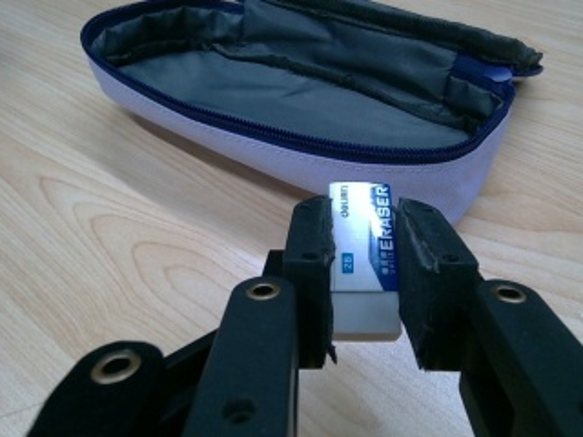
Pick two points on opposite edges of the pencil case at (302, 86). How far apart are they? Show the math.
Real size: about 21.3 cm
Endpoints: (83, 33), (502, 136)
Apparent size = sqrt((502 - 83)^2 + (136 - 33)^2) = 431 px
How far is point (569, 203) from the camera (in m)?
0.194
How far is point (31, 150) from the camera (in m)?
0.220
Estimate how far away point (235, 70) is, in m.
0.258
